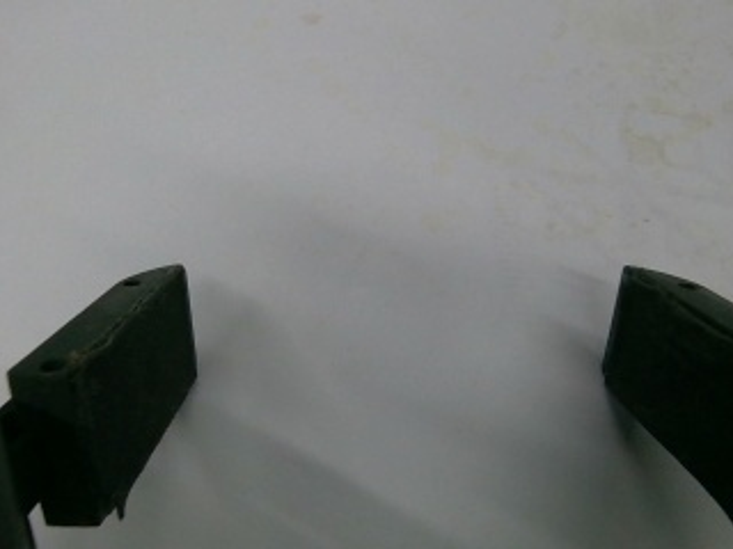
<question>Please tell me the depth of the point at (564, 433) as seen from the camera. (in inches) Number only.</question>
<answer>3.9</answer>
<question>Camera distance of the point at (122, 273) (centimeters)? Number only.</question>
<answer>11.3</answer>
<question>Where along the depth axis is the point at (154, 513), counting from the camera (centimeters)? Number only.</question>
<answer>9.2</answer>
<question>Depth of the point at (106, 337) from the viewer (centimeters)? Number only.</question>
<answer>6.6</answer>
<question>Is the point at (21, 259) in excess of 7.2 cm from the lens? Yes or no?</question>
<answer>Yes</answer>
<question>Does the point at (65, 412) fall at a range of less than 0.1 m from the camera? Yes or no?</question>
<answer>Yes</answer>
